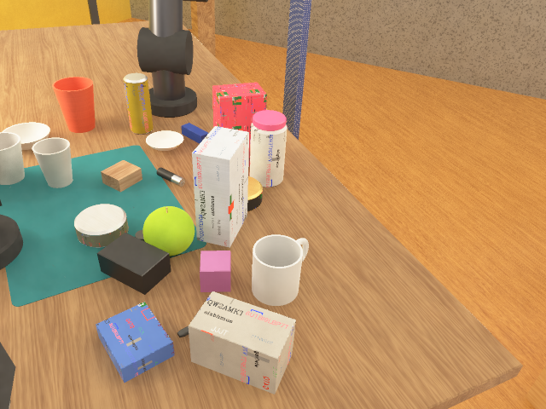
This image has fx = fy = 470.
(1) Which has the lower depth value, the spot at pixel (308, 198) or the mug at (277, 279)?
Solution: the mug at (277, 279)
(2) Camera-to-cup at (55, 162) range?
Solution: approx. 87.9 centimetres
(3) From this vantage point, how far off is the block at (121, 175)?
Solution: approx. 91.6 centimetres
